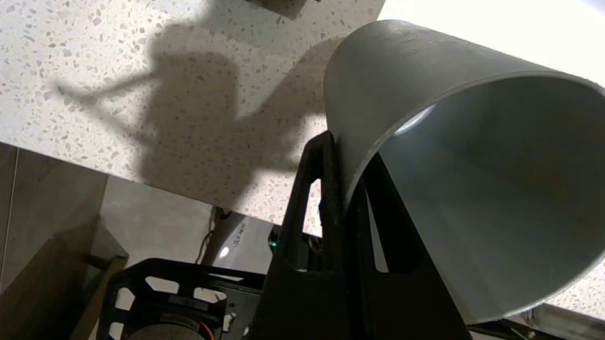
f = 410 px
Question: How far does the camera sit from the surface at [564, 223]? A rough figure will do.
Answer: 13cm.

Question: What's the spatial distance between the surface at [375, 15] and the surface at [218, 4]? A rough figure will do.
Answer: 9cm.

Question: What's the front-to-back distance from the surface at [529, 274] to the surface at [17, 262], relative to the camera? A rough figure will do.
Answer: 62cm.

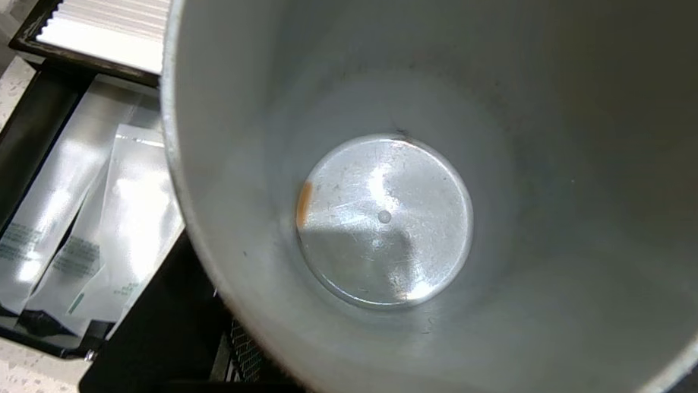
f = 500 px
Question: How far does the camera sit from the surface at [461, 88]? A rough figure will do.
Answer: 13cm.

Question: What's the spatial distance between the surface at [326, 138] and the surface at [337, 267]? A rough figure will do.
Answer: 4cm.

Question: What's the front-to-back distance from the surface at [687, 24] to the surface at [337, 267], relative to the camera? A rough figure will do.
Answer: 7cm.

